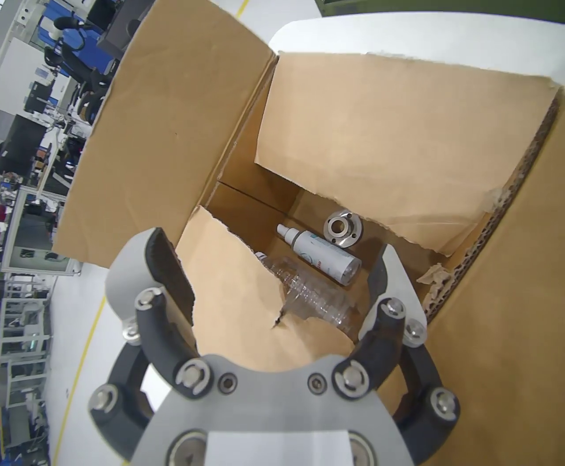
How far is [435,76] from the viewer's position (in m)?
0.124

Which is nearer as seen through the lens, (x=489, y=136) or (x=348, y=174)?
(x=489, y=136)

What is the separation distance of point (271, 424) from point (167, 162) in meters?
0.258

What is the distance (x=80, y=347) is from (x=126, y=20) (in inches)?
156.46

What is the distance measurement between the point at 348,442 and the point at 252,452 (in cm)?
2.3

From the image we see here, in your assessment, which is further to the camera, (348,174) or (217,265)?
(217,265)

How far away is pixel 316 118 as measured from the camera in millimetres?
192

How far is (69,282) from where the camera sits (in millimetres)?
3060

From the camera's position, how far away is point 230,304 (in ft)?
0.618

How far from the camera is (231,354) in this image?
177 millimetres

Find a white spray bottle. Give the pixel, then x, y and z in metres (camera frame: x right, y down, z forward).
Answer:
(318,253), at (0.059, 0.025, 0.288)

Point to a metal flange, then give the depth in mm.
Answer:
(341, 227), 309 mm

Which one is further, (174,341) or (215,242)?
(215,242)

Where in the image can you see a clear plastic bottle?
(308,295)

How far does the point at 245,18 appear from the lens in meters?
1.772

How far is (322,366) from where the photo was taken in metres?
0.061

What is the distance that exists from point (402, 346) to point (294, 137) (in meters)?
0.199

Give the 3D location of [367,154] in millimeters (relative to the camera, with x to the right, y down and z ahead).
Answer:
(73, -63, 163)

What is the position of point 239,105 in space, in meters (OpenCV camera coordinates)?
(-0.041, -0.150, 0.241)

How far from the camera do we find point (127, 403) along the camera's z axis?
0.209 feet
